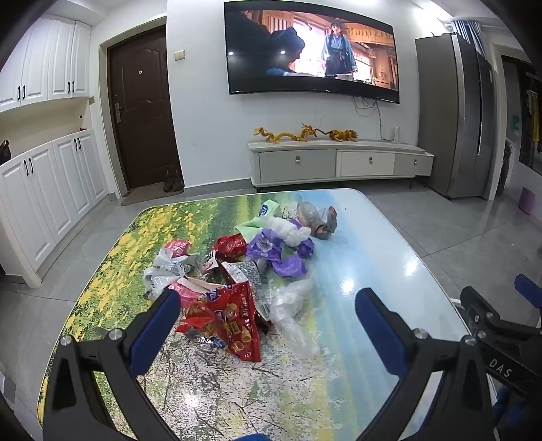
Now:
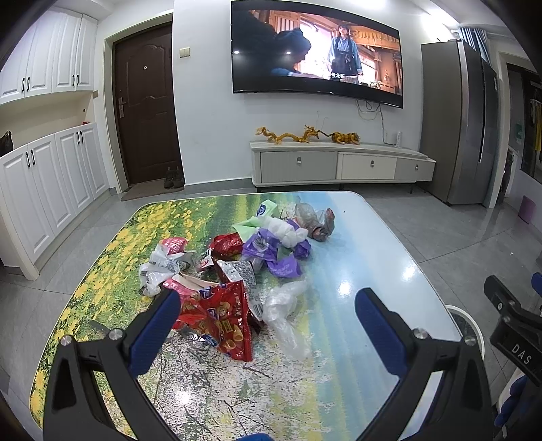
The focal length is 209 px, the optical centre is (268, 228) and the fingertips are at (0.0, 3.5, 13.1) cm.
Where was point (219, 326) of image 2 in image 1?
[226, 328]
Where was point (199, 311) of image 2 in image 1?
[207, 314]
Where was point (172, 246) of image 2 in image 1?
[176, 249]
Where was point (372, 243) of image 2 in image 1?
[375, 239]
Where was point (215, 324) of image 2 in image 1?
[223, 326]
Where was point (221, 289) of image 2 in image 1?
[227, 291]
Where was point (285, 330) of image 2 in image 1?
[292, 329]
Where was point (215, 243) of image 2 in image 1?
[219, 245]
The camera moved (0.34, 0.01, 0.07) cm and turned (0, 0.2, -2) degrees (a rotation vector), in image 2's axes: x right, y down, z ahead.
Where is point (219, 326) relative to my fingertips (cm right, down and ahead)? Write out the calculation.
Same point in image 1: (226, 328)
Lens distortion: too large to triangulate
Estimated depth: about 18.0 cm
Right of the camera: about -4.7 cm
Down from the camera: about 9.4 cm
Offset = (right, down, depth) - fingertips = (-4.7, 9.4, 18.0) - (0.0, 3.5, 13.1) = (-4.7, 5.9, 4.9) cm
Is that point where the fingertips would close? no
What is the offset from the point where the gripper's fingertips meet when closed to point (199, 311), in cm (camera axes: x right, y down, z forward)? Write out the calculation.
Same point in image 1: (207, 314)
Lens distortion: small
Corrected for the turn = (207, 314) rotated by (0, -0.2, 2) degrees = (203, 312)
Shift in x = 203 - 199 = 4 px, too small to triangulate
Estimated depth: about 15.5 cm
Right of the camera: about -5.6 cm
Down from the camera: about 6.8 cm
Offset = (right, down, depth) - fingertips = (-5.6, 6.8, 15.5) - (0.0, 3.5, 13.1) = (-5.6, 3.3, 2.4) cm
Is that point where the fingertips would close? no
